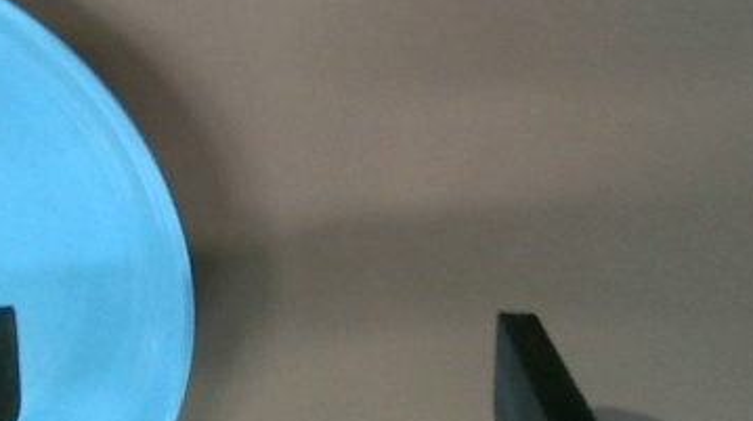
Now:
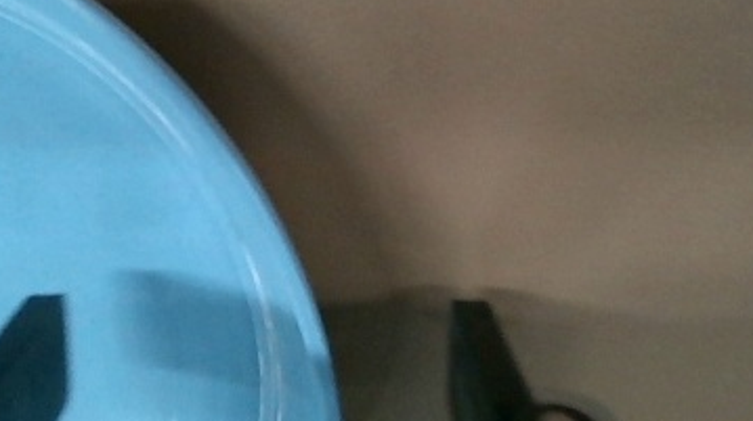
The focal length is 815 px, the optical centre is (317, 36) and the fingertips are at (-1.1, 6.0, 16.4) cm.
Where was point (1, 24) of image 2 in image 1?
out of view
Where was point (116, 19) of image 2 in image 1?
[52, 35]
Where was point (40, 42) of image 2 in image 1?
out of view
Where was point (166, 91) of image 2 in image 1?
[86, 98]
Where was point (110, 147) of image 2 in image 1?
[42, 146]
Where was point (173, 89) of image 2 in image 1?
[91, 96]
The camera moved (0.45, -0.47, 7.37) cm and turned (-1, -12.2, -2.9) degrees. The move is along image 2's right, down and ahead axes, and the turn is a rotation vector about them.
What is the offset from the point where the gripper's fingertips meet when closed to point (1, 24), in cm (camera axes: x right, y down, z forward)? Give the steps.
Same point in image 1: out of view, so can't triangulate
Depth by eye: about 15.9 cm
Right of the camera = (x - centre x) * depth / focal length = (1 - 317) * 15.9 / 815 = -6.2 cm
Down from the camera = (y - centre y) * depth / focal length = (24 - 36) * 15.9 / 815 = -0.2 cm
Offset = (right, down, depth) - fingertips = (-6.2, -0.2, 15.9) - (-1.1, 6.0, 16.4) = (-5.1, -6.2, -0.5) cm
Would the fingertips close on that exact spot? no
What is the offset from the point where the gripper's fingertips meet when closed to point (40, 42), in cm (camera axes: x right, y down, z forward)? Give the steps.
Same point in image 1: out of view, so can't triangulate
Depth by eye: about 15.8 cm
Right of the camera = (x - centre x) * depth / focal length = (40 - 317) * 15.8 / 815 = -5.4 cm
Down from the camera = (y - centre y) * depth / focal length = (42 - 36) * 15.8 / 815 = 0.1 cm
Offset = (right, down, depth) - fingertips = (-5.4, 0.1, 15.8) - (-1.1, 6.0, 16.4) = (-4.3, -5.9, -0.6) cm
Would the fingertips close on that exact spot? no
